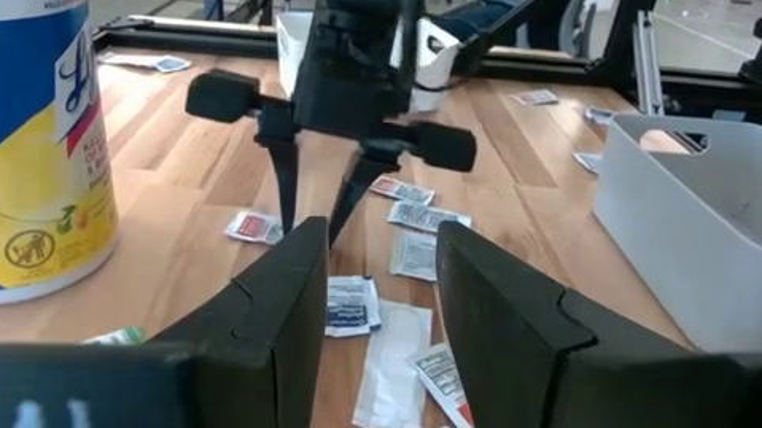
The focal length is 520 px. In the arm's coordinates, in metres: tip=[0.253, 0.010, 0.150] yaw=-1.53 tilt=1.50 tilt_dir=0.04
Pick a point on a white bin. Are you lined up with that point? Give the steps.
White bin: at (732, 241)
Spot straight below the gripper: below the picture
Gap right in the picture ≈ 0.200 m
Gap up in the picture ≈ 0.139 m
Picture right, in the arm's axes = (cos(yaw), sin(yaw)) = (cos(-1.53), sin(-1.53)) = (0.041, -0.999)
Picture up, in the arm's axes = (-sin(yaw), cos(yaw)) = (0.999, 0.041)
Move = gap right * picture right + gap up * picture up = 0.200 * (0.041, -0.999) + 0.139 * (0.999, 0.041) = (0.147, -0.194) m
Goal = tip + move = (0.253, 0.010) + (0.147, -0.194) = (0.400, -0.184) m
Length of the move = sqrt(0.147^2 + (-0.194)^2) = 0.243 m
Lined up (within 0.02 m)? 0.243 >= 0.02, so no
